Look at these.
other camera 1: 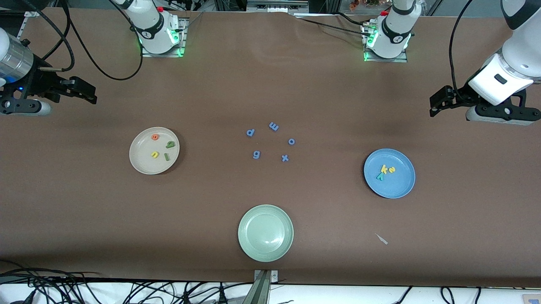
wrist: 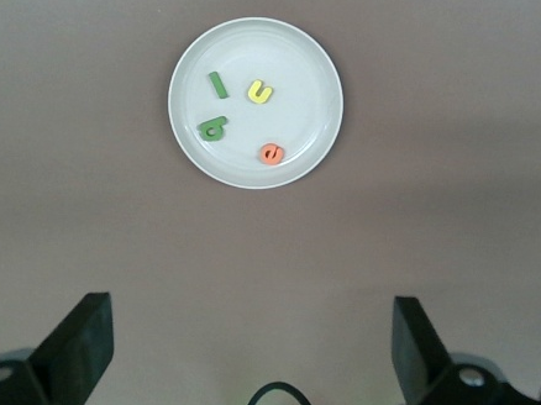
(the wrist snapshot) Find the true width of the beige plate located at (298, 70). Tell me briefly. I'd put it at 20.0cm.
